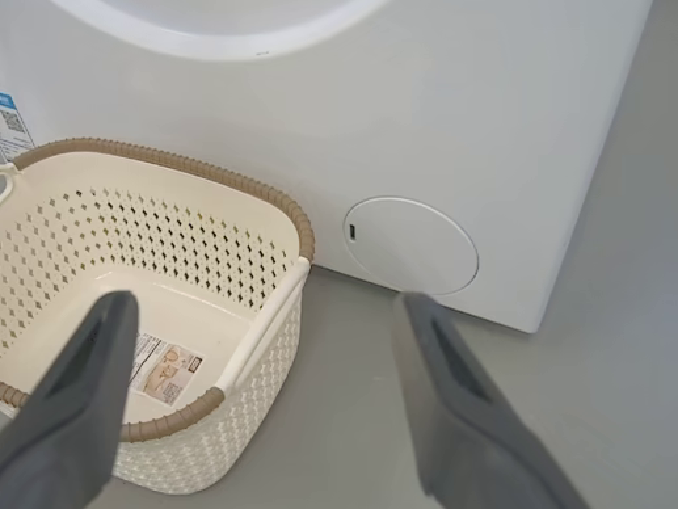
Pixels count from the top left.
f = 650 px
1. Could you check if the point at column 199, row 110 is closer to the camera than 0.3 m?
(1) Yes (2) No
2
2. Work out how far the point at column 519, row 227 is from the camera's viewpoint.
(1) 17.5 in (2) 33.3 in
1
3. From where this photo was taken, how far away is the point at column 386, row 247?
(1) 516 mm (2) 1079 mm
1
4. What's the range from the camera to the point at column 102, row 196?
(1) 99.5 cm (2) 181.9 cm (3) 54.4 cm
3
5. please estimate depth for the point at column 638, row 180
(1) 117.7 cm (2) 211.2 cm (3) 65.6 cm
3
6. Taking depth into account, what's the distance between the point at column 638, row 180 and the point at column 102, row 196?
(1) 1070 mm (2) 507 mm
2
